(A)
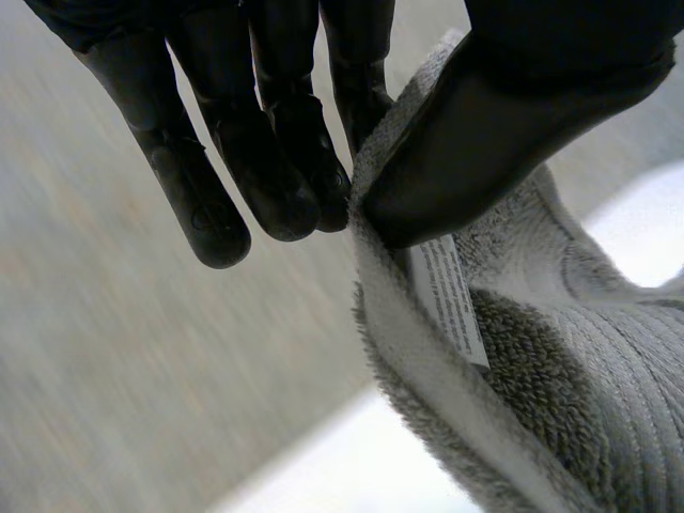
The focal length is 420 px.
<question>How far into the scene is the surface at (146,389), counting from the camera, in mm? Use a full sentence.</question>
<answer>From where the picture was taken, the surface at (146,389) is about 547mm away.</answer>
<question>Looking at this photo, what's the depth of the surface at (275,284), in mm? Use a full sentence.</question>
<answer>From the lens, the surface at (275,284) is about 603mm away.</answer>
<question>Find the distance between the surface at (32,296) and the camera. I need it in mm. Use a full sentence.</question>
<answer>The depth of the surface at (32,296) is 508mm.</answer>
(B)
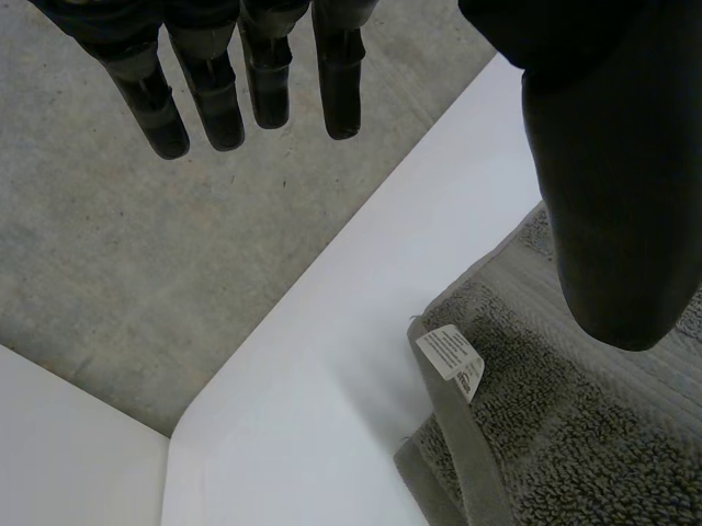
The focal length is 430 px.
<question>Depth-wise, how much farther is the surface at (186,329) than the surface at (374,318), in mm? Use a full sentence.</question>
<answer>The distance from the camera to the surface at (186,329) exceeds that to the surface at (374,318) by 164mm.</answer>
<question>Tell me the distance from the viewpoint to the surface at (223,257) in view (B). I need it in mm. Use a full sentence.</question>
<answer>The estimated depth of the surface at (223,257) in view (B) from the camera is 559mm.</answer>
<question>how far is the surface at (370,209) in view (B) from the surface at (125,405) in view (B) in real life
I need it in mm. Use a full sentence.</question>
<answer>Measured in 3D, the distance from the surface at (125,405) in view (B) to the surface at (370,209) in view (B) is 410mm.</answer>
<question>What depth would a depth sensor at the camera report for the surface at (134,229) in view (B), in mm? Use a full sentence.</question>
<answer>From where the picture was taken, the surface at (134,229) in view (B) is about 518mm away.</answer>
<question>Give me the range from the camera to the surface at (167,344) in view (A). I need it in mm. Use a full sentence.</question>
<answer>The distance between the lens and the surface at (167,344) in view (A) is 556mm.</answer>
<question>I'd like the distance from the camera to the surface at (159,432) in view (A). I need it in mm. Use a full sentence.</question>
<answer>From the lens, the surface at (159,432) in view (A) is about 551mm away.</answer>
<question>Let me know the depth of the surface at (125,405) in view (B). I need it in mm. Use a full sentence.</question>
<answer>Relative to the camera, the surface at (125,405) in view (B) sits at a depth of 556mm.</answer>
